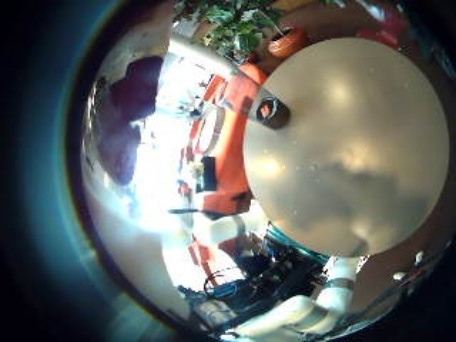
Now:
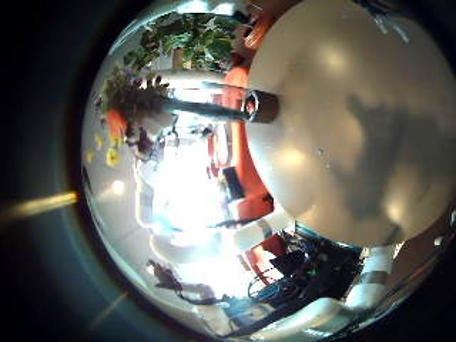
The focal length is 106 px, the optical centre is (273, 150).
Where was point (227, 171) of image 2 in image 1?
[206, 160]
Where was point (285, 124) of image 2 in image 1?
[289, 136]
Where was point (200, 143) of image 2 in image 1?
[184, 122]
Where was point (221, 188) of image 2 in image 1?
[194, 175]
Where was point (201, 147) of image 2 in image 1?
[184, 127]
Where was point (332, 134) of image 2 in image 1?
[328, 157]
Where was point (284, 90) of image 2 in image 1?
[298, 108]
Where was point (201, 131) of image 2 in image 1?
[190, 111]
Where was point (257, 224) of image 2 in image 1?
[232, 220]
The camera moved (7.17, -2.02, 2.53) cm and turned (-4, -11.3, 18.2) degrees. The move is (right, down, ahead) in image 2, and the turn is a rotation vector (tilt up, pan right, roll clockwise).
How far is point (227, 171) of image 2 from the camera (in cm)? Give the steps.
Same point in image 1: (206, 160)
Lens distortion: too large to triangulate
Depth ~ 107.9 cm
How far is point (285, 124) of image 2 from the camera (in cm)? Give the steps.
Same point in image 1: (289, 136)
Lens distortion: small
Corrected for the turn = (289, 136) rotated by (4, 11.3, -18.2) degrees = (305, 120)
Parallax in x = 305 - 285 = 20 px
Pixels from centre = 305 - 273 = 32 px
Depth = (focal length * move right - pixels from centre * move ahead) / parallax = (106 * 7.17 - 32 * 2.53) / 20 = (760.02 - 80.96) / 20 = 679.06 / 20 = 34.0 cm
